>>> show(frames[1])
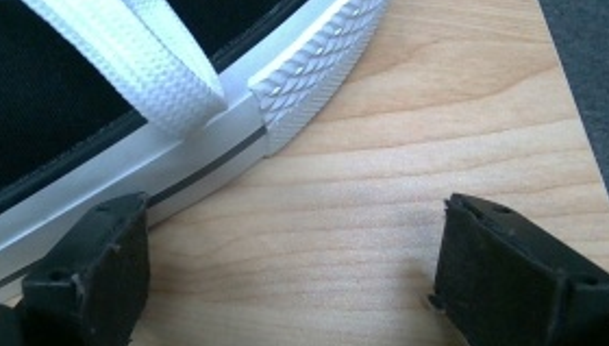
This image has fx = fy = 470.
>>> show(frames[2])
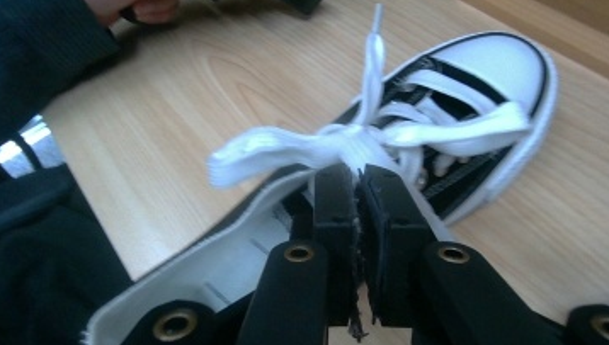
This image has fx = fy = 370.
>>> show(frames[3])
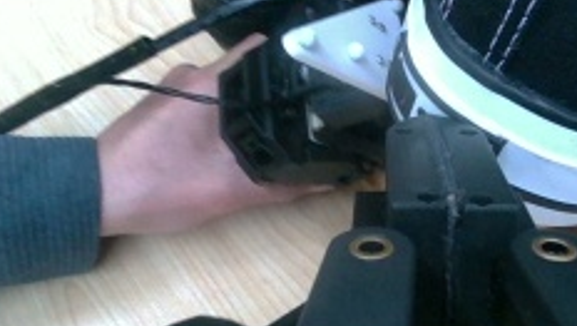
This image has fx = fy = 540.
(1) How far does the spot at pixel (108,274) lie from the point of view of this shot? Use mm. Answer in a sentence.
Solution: It's roughly 323 mm from the lens.
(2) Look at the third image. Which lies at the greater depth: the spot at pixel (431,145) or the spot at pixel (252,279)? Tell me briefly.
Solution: Probably the spot at pixel (252,279).
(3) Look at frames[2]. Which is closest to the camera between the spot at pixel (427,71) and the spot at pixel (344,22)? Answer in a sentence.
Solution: Pretty sure it's the spot at pixel (427,71).
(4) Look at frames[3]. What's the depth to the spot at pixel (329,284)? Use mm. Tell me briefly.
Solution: Somewhere near 67 mm.
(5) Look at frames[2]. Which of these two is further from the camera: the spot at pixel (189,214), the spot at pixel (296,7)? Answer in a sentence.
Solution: The spot at pixel (296,7) is the farther one.
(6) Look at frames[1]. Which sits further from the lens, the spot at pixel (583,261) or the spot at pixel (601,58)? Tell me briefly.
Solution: the spot at pixel (601,58)
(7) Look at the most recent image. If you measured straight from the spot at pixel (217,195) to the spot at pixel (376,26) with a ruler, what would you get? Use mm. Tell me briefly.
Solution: Around 115 mm, point to point.
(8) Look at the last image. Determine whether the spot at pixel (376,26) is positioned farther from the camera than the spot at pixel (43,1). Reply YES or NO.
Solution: NO.
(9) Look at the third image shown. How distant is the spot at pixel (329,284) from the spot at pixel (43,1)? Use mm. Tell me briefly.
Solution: approx 441 mm
